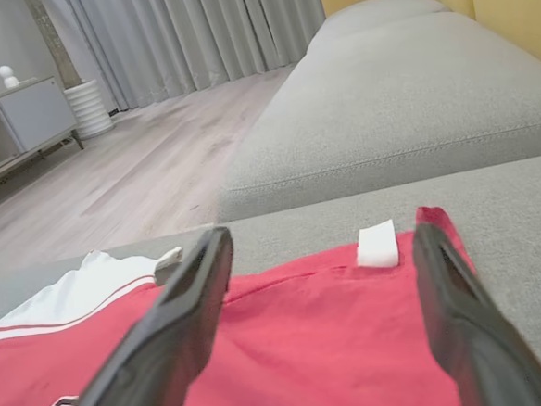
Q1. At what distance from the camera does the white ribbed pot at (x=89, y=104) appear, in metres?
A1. 3.311 metres

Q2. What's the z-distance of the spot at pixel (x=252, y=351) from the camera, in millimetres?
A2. 252 millimetres

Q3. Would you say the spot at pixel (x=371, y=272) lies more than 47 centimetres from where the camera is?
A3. No

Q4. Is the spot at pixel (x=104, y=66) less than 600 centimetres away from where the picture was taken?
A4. Yes

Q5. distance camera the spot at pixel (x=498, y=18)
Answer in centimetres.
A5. 110.1 centimetres

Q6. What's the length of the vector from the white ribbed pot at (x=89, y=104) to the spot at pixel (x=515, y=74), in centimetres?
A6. 316.6 centimetres

